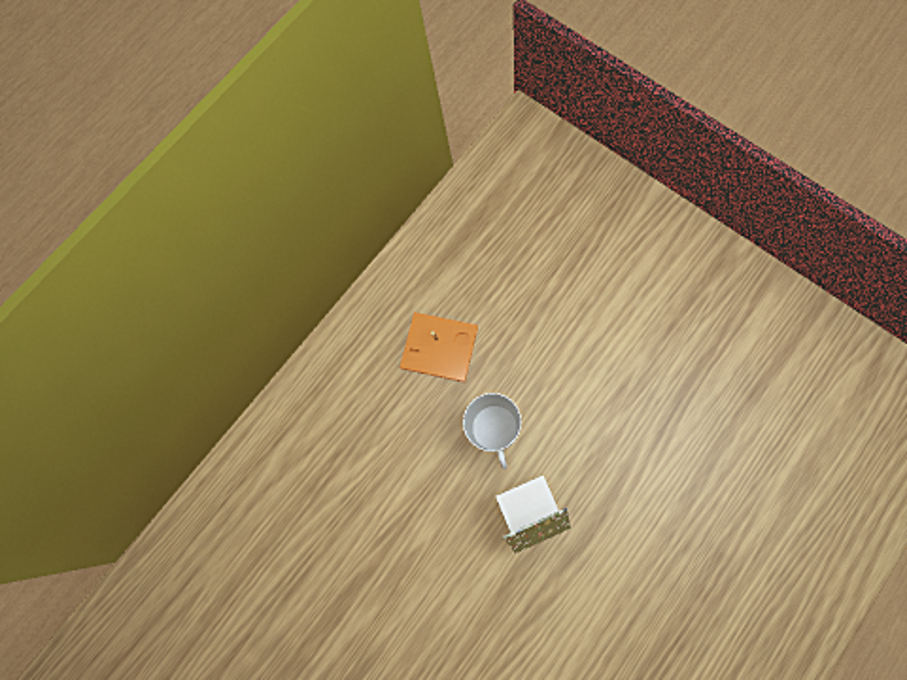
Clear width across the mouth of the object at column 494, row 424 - 9.7 cm
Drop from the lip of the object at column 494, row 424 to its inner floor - 11.6 cm
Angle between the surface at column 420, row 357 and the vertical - 87°
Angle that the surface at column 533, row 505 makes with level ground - 0°
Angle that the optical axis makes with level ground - 75°
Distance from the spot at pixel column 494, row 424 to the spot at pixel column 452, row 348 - 16.7 cm
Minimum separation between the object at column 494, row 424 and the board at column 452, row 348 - 6.1 cm
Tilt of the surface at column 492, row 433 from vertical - 90°
